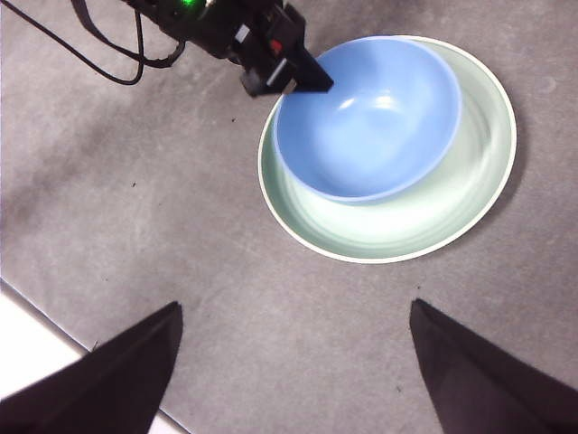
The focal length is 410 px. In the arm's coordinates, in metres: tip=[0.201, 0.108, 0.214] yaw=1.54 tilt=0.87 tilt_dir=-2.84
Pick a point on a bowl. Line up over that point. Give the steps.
Bowl: pixel (370, 127)
Where the gripper would land: (392, 366)
Error right in the image ≈ 0.001 m
Error up in the image ≈ 0.196 m
Image right, in the arm's axes = (cos(yaw), sin(yaw)) = (cos(1.54), sin(1.54)) = (0.031, 1.000)
Image up, in the arm's axes = (-sin(yaw), cos(yaw)) = (-1.000, 0.031)
Move = error right × image right + error up × image up = 0.001 × (0.031, 1.000) + 0.196 × (-1.000, 0.031) = (-0.196, 0.007) m
Target = tip + move = (0.201, 0.108) + (-0.196, 0.007) = (0.005, 0.115) m
Distance to move = √((-0.196)² + 0.007²) = 0.196 m
Already lined up (within 0.02 m)? 0.196 ≥ 0.02, so no
